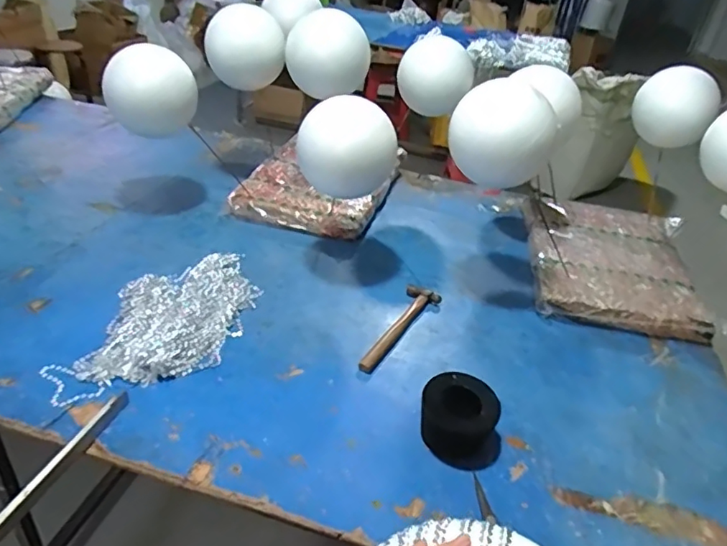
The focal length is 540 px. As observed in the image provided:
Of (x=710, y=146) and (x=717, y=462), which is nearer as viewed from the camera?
(x=717, y=462)

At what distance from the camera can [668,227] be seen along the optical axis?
1.498m

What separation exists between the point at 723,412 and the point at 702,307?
256mm

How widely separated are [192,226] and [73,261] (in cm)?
27.5

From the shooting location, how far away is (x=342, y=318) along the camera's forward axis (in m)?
1.104

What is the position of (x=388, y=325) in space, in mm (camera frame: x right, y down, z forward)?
(51, 107, 1105)

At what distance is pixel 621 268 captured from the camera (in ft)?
4.191

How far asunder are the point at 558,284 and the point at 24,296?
3.726 ft

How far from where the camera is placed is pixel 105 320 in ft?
3.351

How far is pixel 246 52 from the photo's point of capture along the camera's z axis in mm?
1359

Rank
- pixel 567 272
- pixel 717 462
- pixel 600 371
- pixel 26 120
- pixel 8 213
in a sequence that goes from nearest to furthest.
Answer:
pixel 717 462 < pixel 600 371 < pixel 567 272 < pixel 8 213 < pixel 26 120

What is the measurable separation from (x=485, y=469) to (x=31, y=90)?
2.279 meters

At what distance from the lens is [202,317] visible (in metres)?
1.021

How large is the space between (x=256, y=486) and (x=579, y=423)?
539 mm

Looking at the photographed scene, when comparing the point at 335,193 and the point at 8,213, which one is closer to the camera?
the point at 335,193

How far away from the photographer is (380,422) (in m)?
0.865

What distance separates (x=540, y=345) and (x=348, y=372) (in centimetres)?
39.6

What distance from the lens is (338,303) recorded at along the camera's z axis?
1145 mm

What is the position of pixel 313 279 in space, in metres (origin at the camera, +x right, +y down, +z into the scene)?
(-0.112, 0.014, 1.211)

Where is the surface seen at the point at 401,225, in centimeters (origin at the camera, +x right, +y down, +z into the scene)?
(10.3, -12.8, 146.9)

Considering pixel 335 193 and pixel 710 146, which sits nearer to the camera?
pixel 335 193

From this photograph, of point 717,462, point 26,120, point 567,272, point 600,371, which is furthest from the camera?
point 26,120

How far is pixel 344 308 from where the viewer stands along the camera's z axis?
1133mm
